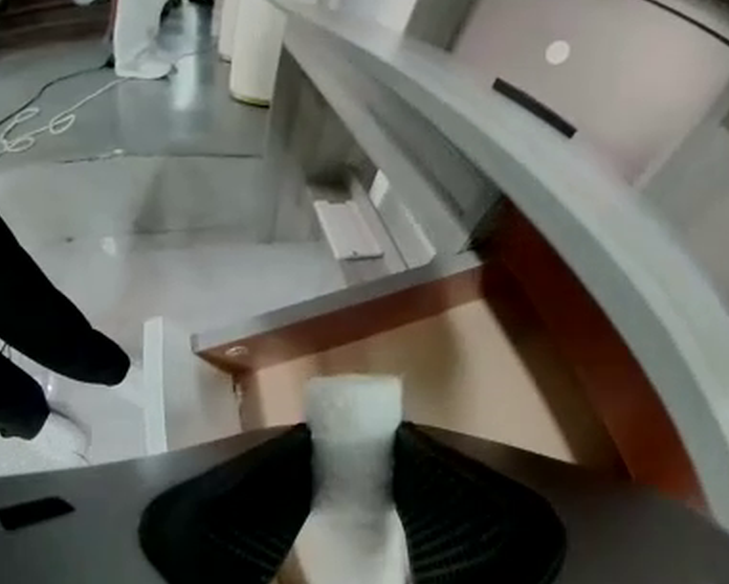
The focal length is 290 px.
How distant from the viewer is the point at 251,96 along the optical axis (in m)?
0.902

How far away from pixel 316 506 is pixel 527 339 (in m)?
0.166

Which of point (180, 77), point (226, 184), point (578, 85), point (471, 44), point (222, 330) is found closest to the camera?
point (222, 330)

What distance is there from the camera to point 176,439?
0.359 feet

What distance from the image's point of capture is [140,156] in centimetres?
57.8

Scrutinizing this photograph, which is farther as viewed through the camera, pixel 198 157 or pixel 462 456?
pixel 198 157

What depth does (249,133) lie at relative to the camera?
789 millimetres

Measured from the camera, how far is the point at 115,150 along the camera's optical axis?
0.557 m

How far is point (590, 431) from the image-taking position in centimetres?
15.6

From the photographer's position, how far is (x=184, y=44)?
1201 mm

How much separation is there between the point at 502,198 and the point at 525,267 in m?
0.044

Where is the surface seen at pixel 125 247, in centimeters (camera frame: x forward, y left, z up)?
(70.4, 71.2, 12.7)

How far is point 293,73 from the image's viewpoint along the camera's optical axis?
1.621 ft

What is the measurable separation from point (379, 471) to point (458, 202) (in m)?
0.141

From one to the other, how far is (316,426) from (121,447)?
2.250 feet

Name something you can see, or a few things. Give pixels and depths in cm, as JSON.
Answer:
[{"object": "bench", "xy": [544, 207], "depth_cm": 9.0}, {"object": "open drawer", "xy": [486, 370], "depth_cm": 18.3}]

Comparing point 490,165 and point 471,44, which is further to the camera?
point 471,44

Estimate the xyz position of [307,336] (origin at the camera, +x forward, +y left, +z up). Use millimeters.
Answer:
(166, 33, -26)
